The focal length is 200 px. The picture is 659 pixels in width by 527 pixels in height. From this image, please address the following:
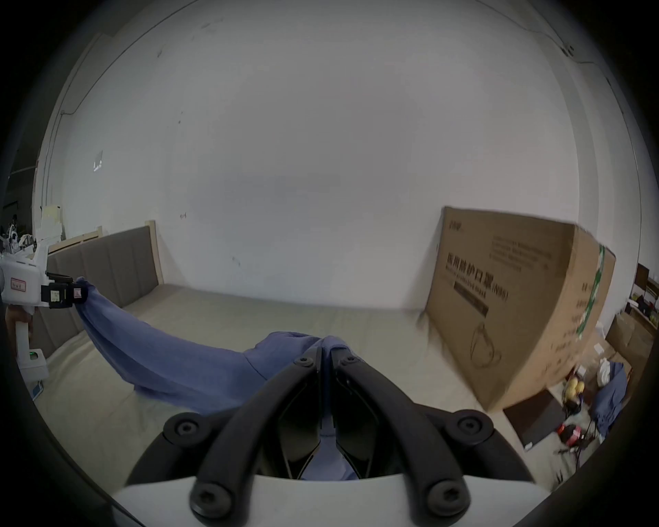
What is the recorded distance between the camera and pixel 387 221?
0.775 meters

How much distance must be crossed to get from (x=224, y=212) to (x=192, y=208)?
0.206 metres

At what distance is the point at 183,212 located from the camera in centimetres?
81.2

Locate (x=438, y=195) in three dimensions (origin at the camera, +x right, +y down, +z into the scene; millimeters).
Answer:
(468, -295, 725)

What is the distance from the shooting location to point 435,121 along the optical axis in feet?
2.036

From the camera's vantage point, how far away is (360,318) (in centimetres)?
78.2

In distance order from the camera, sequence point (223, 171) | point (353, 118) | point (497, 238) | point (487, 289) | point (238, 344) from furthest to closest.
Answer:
point (223, 171)
point (353, 118)
point (238, 344)
point (487, 289)
point (497, 238)

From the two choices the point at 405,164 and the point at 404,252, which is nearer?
the point at 405,164

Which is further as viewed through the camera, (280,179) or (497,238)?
(280,179)

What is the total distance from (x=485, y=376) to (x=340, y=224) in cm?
74.6

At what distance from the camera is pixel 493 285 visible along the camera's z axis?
41.8 centimetres

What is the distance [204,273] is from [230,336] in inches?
19.25

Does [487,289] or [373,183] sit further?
[373,183]

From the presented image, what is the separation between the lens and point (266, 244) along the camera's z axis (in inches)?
32.87

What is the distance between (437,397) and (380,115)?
1007mm

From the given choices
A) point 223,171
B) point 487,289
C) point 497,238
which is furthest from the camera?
point 223,171

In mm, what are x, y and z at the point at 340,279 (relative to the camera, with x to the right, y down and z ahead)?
(48, 67, 862)

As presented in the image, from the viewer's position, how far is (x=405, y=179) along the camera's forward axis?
71.8 centimetres

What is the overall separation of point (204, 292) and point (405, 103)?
52.01 inches

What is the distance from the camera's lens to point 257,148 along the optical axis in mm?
712

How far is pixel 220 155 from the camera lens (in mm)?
723

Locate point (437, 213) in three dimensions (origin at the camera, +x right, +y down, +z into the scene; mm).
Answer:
(466, -221, 748)

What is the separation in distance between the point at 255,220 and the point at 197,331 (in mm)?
519
